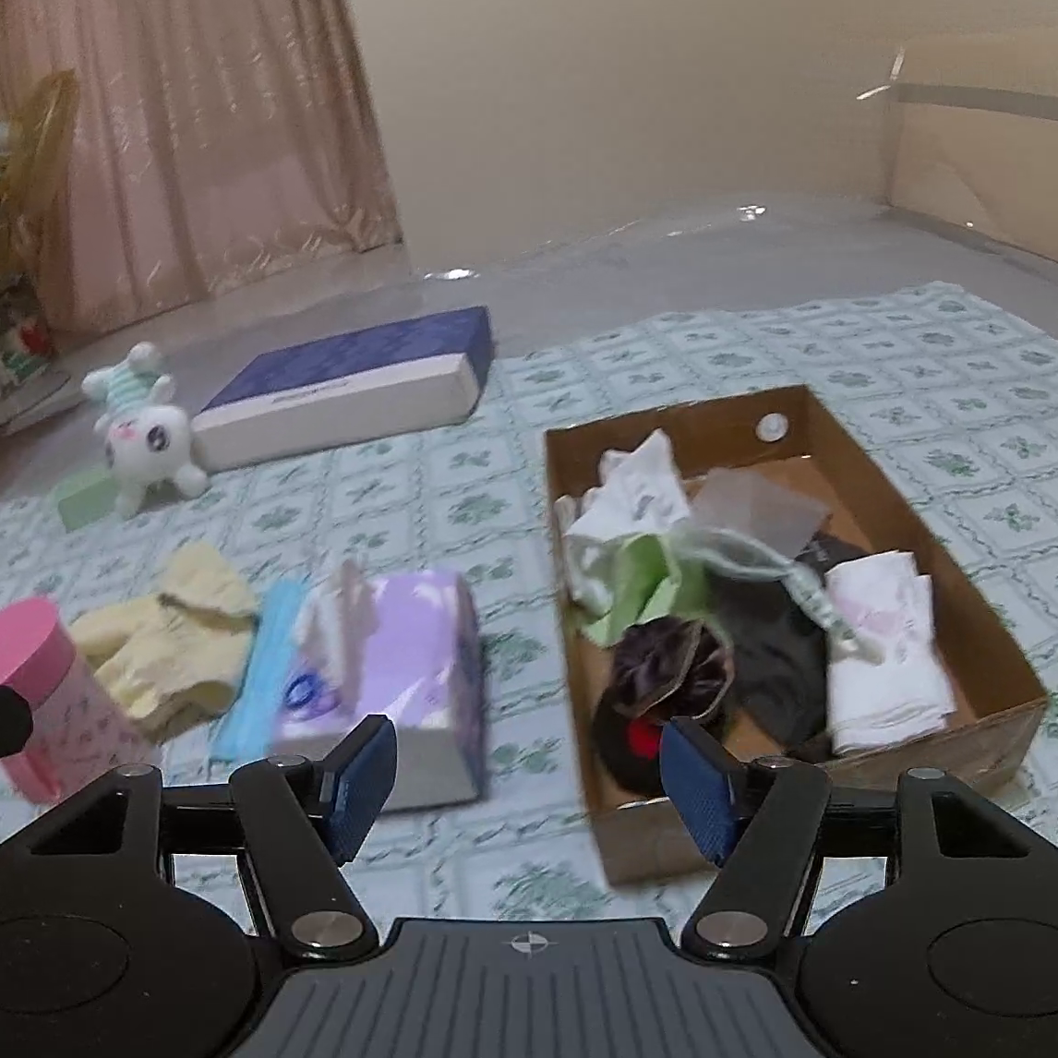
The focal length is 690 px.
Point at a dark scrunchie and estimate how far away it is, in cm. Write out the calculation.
Position in the image: (669, 666)
Edge pixels: (604, 689), (726, 724)
Span in pixels = sqrt((726 - 604)^2 + (724 - 689)^2) = 127 px
True span ≈ 6.8 cm
Depth = focal length * true span / span in pixels = 690 * 6.8 / 127 = 36.9 cm
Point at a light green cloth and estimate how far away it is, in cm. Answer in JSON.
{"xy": [642, 587], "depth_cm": 41.4}
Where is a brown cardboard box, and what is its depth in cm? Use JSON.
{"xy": [983, 610], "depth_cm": 29.4}
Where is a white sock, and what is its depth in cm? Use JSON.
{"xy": [637, 490], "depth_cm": 48.5}
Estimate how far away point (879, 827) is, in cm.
8.3
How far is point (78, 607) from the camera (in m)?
0.597
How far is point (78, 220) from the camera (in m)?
1.817
